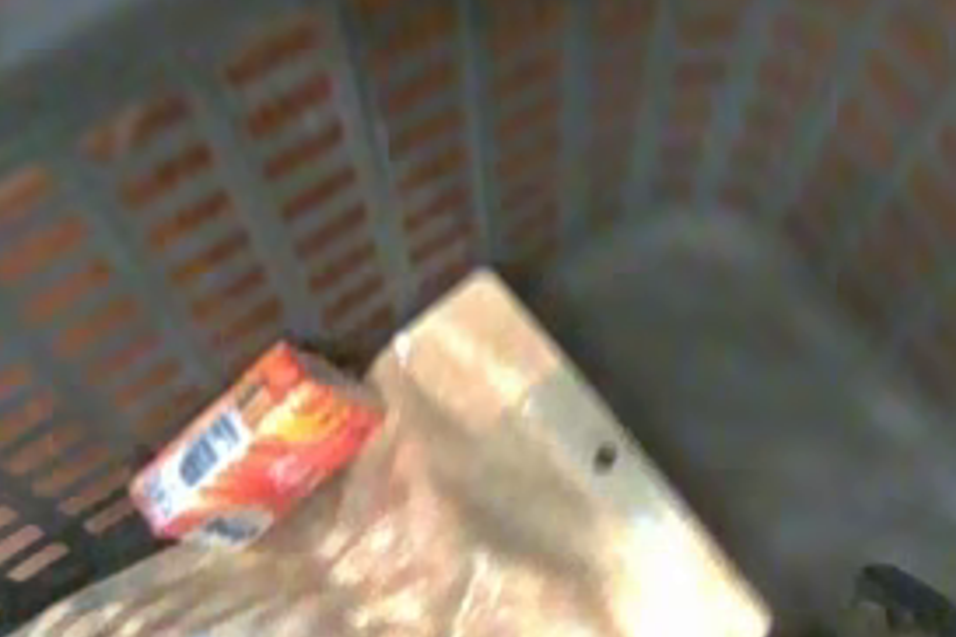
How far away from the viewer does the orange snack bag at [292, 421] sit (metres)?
0.362 metres
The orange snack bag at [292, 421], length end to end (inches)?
3.0 inches
